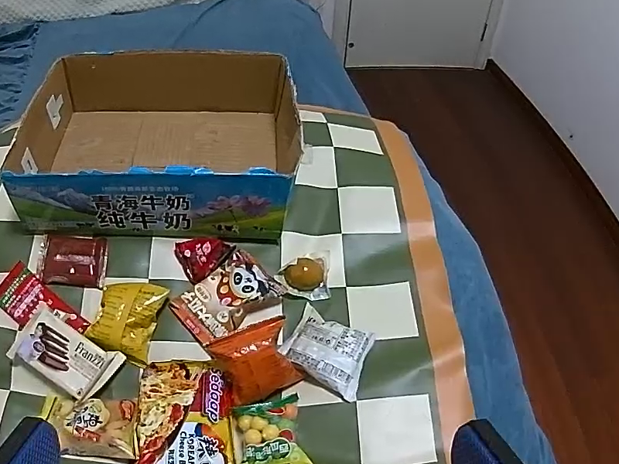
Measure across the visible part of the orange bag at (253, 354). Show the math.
Real size ~ 8.1 cm
Opposite edges: (242, 328), (272, 394)
Size in the image = sqrt((272 - 242)**2 + (394 - 328)**2) = 72 px
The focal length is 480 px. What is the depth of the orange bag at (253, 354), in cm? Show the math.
Depth = focal length * real size / size in the image = 480 * 8.1 / 72 = 54.0 cm
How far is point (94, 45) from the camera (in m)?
1.35
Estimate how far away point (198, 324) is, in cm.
56.1
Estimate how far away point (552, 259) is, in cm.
146.1
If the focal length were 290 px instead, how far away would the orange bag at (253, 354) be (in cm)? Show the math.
Depth = focal length * real size / size in the image = 290 * 8.1 / 72 = 32.6 cm
